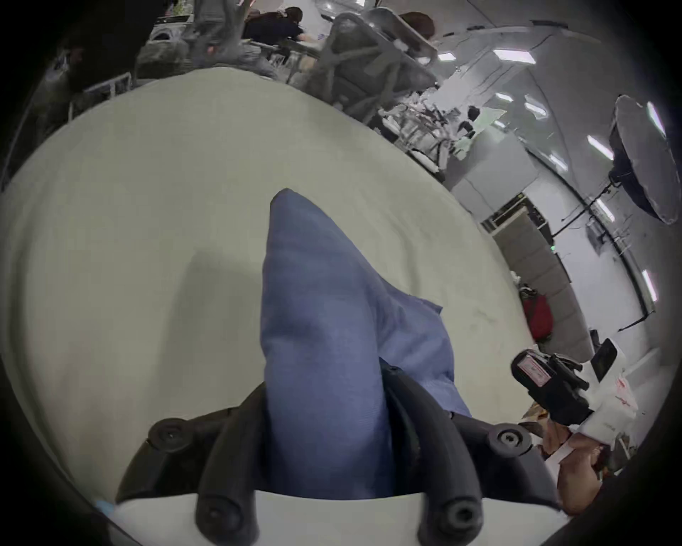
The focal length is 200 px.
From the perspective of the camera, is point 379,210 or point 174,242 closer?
point 174,242

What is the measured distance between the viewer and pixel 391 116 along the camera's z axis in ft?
9.730

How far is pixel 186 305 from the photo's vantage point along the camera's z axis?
11.5cm

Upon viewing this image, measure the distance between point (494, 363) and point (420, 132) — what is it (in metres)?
3.986

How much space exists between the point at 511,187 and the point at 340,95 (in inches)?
135.48

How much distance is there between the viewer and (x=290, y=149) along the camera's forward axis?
30.2 centimetres

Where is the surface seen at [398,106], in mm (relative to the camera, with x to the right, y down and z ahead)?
(976, -2900, 2623)

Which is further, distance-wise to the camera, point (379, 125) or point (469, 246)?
point (379, 125)

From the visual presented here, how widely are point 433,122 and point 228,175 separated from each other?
3.426m

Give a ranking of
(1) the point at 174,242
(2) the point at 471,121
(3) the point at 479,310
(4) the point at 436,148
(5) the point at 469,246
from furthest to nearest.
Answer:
(4) the point at 436,148 > (2) the point at 471,121 > (5) the point at 469,246 > (3) the point at 479,310 > (1) the point at 174,242

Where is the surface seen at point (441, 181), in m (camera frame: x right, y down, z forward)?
(1.542, -1.426, 2.664)

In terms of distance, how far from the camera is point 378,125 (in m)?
2.831

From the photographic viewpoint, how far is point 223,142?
8.91 inches

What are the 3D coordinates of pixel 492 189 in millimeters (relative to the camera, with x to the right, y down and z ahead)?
(2560, -1420, 2616)

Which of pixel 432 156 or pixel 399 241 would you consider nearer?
pixel 399 241

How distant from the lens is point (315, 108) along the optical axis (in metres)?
0.549

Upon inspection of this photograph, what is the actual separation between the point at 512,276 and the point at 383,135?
10.300 feet

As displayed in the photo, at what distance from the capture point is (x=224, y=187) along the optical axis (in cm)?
18.8

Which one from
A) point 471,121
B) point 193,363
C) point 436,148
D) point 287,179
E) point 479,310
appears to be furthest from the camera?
point 436,148

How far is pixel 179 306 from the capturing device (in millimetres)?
112

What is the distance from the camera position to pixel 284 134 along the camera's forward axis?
325mm

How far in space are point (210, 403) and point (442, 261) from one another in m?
0.432

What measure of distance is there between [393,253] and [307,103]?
2.168 feet
